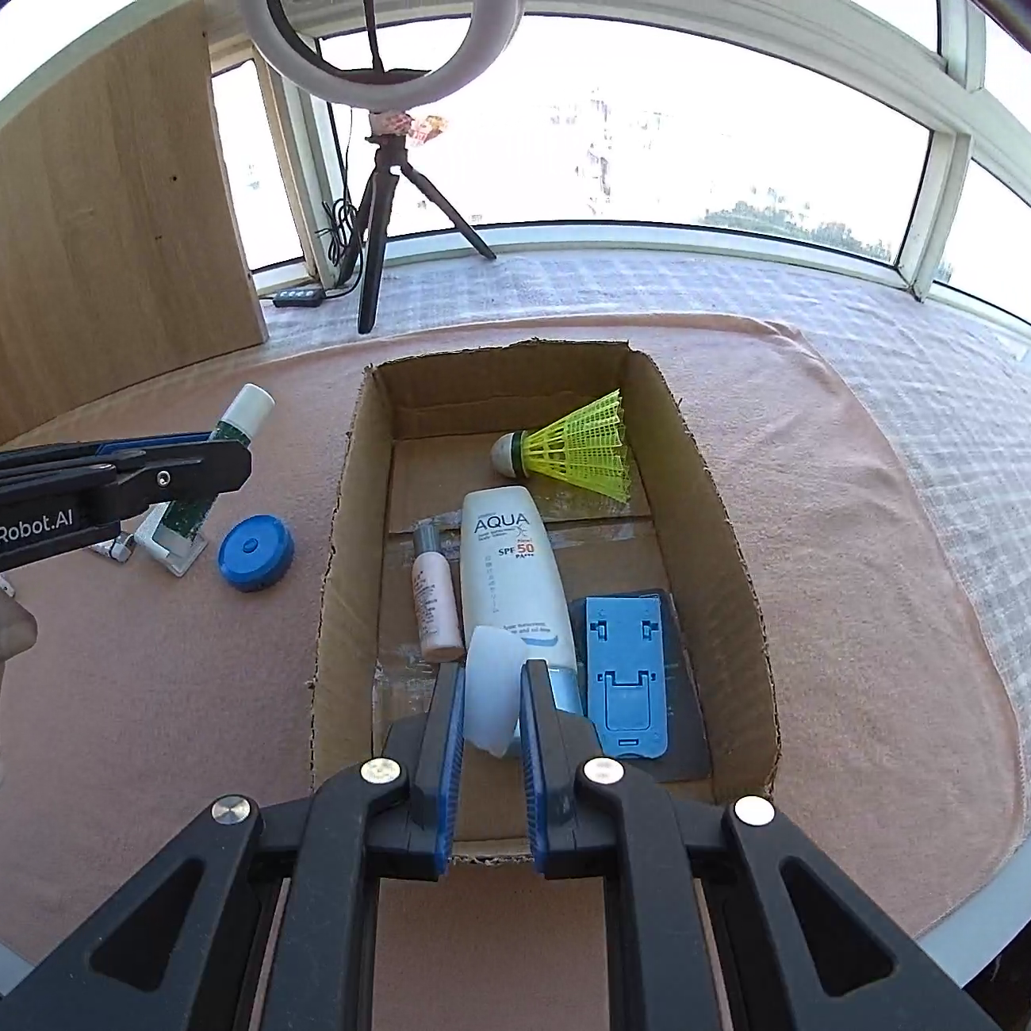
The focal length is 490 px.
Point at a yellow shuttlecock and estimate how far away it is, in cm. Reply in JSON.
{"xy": [579, 453], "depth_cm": 24.8}
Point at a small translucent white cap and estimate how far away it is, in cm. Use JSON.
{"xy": [492, 691], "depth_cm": 12.1}
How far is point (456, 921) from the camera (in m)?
0.169
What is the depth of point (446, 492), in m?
0.291
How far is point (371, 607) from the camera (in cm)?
24.1
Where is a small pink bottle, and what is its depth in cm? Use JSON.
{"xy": [433, 603], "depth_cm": 23.0}
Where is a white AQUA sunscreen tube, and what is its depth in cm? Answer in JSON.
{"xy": [511, 580], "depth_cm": 22.1}
